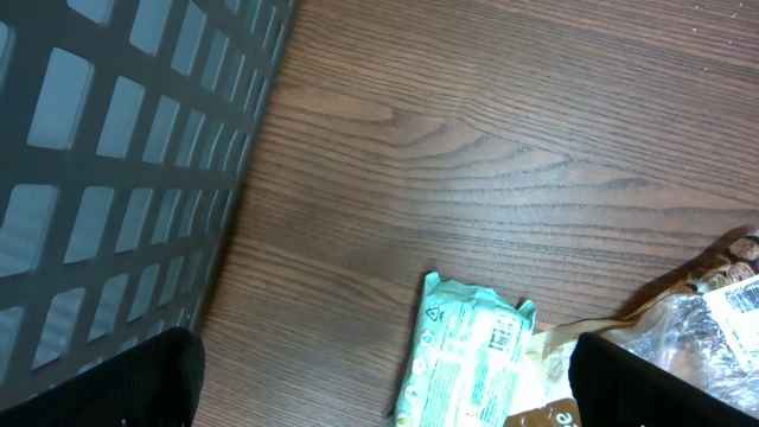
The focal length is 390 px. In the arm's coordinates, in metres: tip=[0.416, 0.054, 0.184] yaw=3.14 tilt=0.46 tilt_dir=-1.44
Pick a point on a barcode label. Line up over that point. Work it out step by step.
Barcode label: at (739, 303)
Spot straight below the gripper: (395, 261)
Gap right in the image ≈ 0.212 m
Gap up in the image ≈ -0.018 m
Image right, in the arm's axes = (cos(yaw), sin(yaw)) = (cos(3.14), sin(3.14)) = (-1.000, 0.002)
Image up, in the arm's axes = (-sin(yaw), cos(yaw)) = (-0.002, -1.000)
Move = gap right * image right + gap up * image up = 0.212 * (-1.000, 0.002) + (-0.018) * (-0.002, -1.000) = (-0.212, 0.018) m
New position = tip + move = (0.416, 0.054) + (-0.212, 0.018) = (0.204, 0.072) m
Length of the move = sqrt((-0.212)^2 + 0.018^2) = 0.213 m
Lined up to begin with (within 0.02 m)? 0.213 >= 0.02, so no
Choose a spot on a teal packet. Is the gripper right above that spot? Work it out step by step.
Teal packet: at (472, 332)
Spot straight below the gripper: (395, 261)
Gap right in the image ≈ 0.053 m
Gap up in the image ≈ -0.044 m
Image right, in the arm's axes = (cos(yaw), sin(yaw)) = (cos(3.14), sin(3.14)) = (-1.000, 0.002)
Image up, in the arm's axes = (-sin(yaw), cos(yaw)) = (-0.002, -1.000)
Move = gap right * image right + gap up * image up = 0.053 * (-1.000, 0.002) + (-0.044) * (-0.002, -1.000) = (-0.053, 0.044) m
New position = tip + move = (0.416, 0.054) + (-0.053, 0.044) = (0.363, 0.098) m
Length of the move = sqrt((-0.053)^2 + 0.044^2) = 0.069 m
Lined up (within 0.02 m)? 0.069 >= 0.02, so no
